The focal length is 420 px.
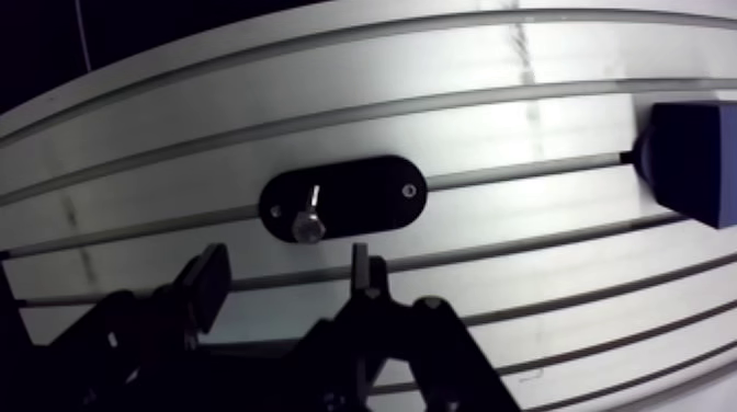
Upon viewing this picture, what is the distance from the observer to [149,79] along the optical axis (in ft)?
0.825

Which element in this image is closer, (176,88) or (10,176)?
(176,88)

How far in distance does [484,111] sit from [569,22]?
0.087 meters

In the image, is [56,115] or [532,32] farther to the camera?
[56,115]

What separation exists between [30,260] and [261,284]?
22.8 centimetres

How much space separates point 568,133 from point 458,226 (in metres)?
0.096

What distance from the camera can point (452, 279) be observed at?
0.274m

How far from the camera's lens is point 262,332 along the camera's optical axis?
0.289 m

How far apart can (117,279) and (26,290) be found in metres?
0.125

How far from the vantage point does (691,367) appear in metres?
0.291

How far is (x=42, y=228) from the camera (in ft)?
0.914

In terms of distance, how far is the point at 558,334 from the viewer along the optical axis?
282 millimetres

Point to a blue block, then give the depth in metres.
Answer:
(690, 159), 0.205 metres

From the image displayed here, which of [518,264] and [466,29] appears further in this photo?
[518,264]

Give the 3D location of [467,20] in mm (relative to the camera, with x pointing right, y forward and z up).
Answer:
(65, 237, 123)

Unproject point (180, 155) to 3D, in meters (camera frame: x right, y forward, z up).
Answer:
(-0.124, 0.264, 0.042)

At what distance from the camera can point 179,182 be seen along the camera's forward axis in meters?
0.265

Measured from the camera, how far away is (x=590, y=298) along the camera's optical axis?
0.279m
